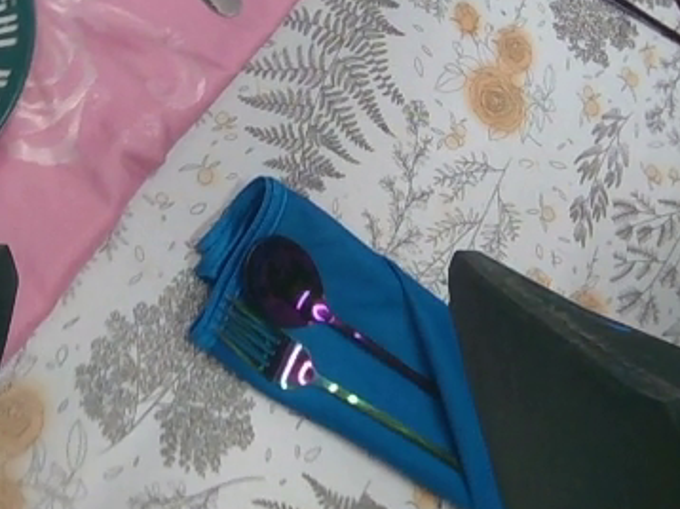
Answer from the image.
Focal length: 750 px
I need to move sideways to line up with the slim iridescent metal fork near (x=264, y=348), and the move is 0.015 m right.
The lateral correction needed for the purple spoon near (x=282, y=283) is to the right.
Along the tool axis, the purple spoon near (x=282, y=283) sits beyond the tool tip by 0.106 m.
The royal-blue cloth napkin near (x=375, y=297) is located 0.241 m from the end effector's fingertips.
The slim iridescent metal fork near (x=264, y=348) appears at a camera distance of 0.357 m.
